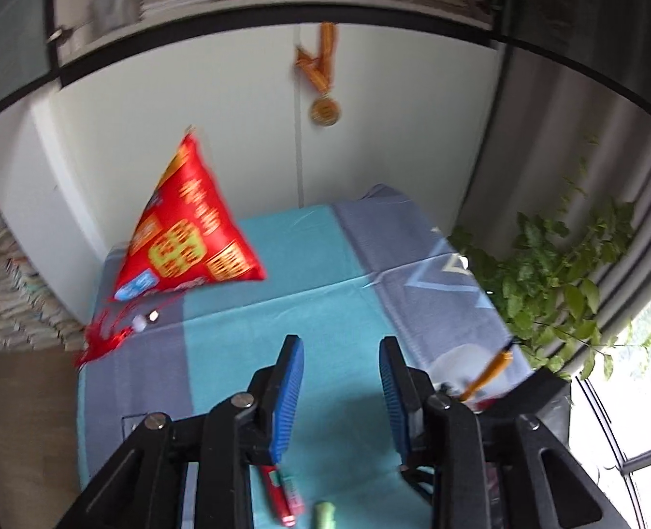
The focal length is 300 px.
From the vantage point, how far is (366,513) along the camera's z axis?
0.20 metres

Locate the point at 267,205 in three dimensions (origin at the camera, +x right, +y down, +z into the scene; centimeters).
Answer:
(-14.1, -14.3, 70.8)

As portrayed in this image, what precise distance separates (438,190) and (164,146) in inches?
29.48

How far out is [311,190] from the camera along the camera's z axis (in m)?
0.72

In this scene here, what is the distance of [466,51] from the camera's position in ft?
1.70

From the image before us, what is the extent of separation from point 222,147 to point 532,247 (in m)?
0.66

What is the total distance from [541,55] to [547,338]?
2.189 feet

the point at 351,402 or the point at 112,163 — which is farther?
the point at 112,163

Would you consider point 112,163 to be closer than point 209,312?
No

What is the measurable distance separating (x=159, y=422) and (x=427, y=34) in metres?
0.74

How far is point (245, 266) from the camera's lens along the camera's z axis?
370 mm

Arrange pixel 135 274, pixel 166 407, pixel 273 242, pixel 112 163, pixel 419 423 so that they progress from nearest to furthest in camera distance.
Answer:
pixel 419 423 → pixel 166 407 → pixel 135 274 → pixel 273 242 → pixel 112 163

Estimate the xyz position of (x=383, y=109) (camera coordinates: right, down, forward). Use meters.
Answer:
(0.127, -0.354, 0.602)

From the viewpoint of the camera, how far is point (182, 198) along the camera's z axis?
0.987 feet

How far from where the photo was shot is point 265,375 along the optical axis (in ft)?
0.30

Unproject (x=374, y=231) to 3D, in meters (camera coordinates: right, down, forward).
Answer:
(0.077, -0.053, 0.464)

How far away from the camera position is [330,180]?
2.326ft

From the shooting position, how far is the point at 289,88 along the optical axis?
0.52 metres

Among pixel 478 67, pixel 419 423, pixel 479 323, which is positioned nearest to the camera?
pixel 419 423

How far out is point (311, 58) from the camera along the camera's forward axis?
0.47 metres

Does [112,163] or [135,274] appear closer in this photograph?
[135,274]

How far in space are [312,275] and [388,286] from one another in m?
0.10

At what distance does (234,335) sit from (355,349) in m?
0.14
